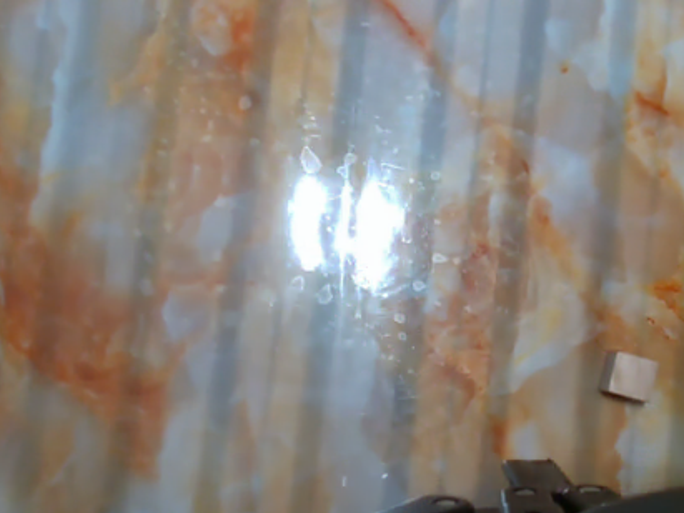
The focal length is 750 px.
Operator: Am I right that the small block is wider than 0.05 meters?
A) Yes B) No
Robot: B
